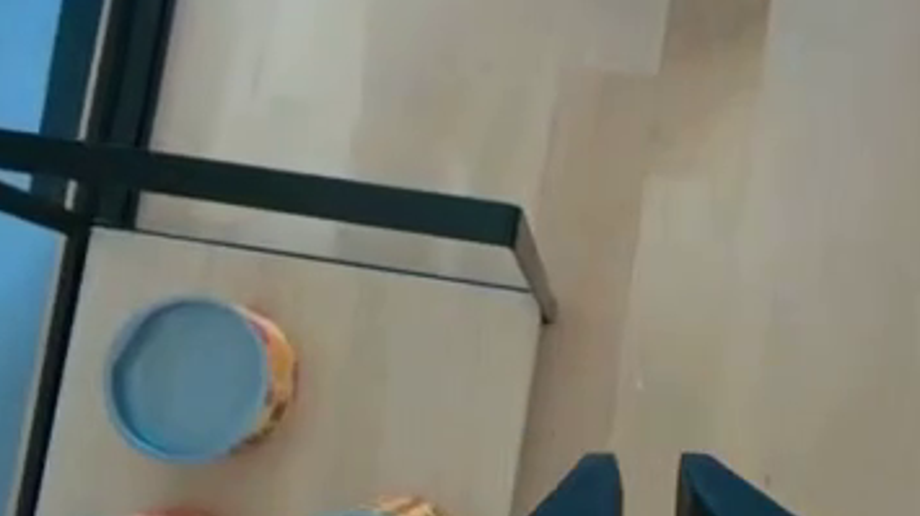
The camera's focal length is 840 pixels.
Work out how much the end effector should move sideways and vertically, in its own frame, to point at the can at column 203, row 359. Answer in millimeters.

The in-plane displacement from the gripper axis to the can at column 203, row 359 amounts to 148 millimeters left and 59 millimeters down.

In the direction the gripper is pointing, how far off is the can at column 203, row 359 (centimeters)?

The axial distance from the jaws to the can at column 203, row 359 is 19.9 centimeters.

